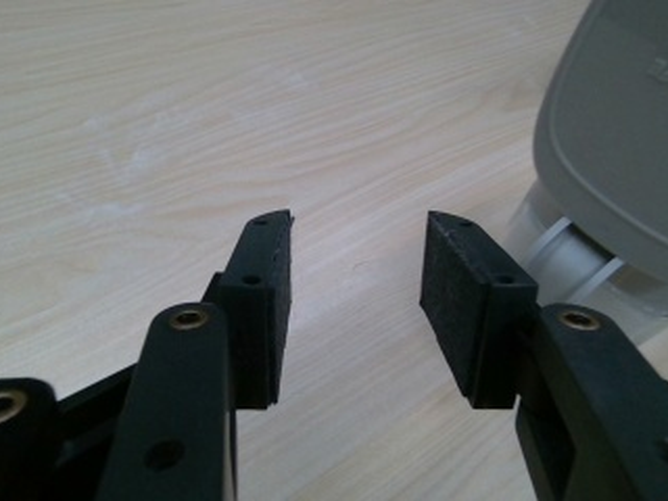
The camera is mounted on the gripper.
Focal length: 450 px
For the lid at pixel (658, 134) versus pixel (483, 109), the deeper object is pixel (483, 109).
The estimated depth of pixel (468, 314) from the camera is 3.4 inches.
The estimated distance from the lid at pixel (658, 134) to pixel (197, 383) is 4.8 inches.
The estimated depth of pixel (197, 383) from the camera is 2.4 inches.
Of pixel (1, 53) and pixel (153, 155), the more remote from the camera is pixel (1, 53).
